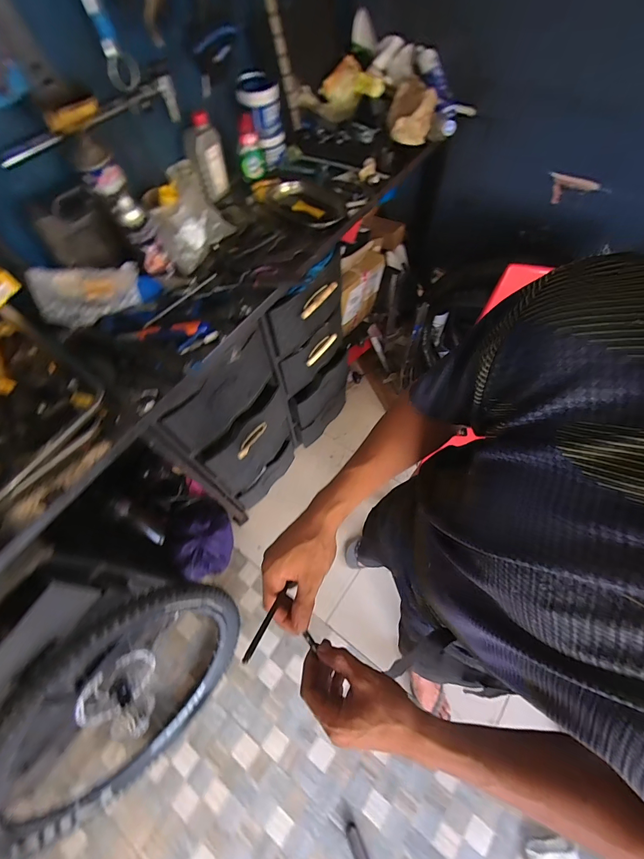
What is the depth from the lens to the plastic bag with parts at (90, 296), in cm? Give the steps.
Opposite edges: (32, 299), (141, 294)
Physical size parallel to the image plane ≈ 22.4 cm
Size in pixels = sqrt((141 - 32)^2 + (299 - 294)^2) = 109 px
Focal length ≈ 360 px
Distance = focal length * physical size / size in pixels = 360 * 22.4 / 109 = 74.0 cm
